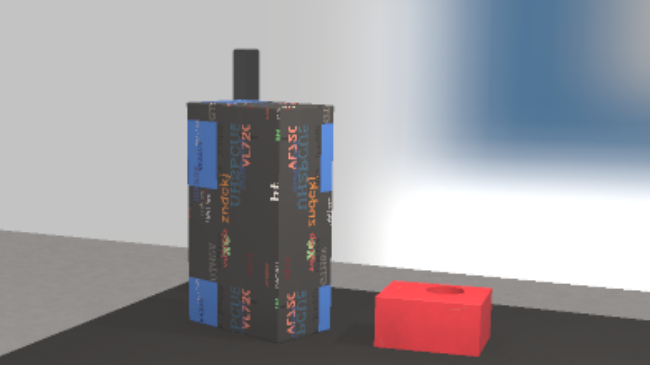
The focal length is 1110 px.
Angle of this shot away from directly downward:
83°
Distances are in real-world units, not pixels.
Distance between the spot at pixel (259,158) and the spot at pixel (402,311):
16.2 centimetres
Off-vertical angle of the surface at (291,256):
0°
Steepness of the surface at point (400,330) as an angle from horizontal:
90°
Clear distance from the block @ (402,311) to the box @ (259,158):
4.7 centimetres
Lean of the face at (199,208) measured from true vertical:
0°
